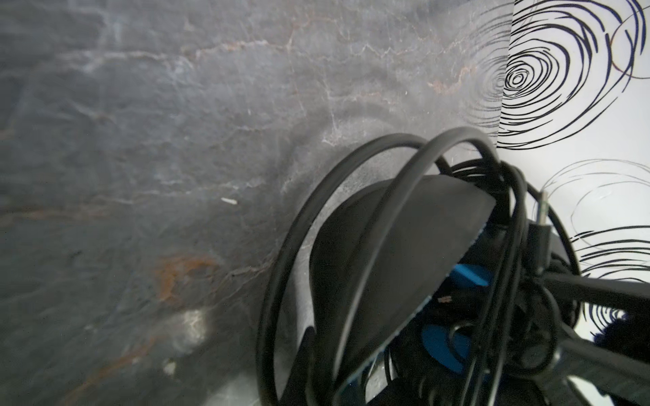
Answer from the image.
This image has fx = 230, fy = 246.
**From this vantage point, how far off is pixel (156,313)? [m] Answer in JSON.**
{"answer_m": 0.068}

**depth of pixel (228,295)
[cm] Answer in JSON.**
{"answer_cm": 8.4}

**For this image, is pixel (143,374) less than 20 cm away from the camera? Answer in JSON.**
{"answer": true}

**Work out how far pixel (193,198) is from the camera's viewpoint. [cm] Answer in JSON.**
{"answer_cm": 7.2}

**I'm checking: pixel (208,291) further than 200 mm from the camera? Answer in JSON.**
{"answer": false}

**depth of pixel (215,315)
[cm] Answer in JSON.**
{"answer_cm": 8.1}

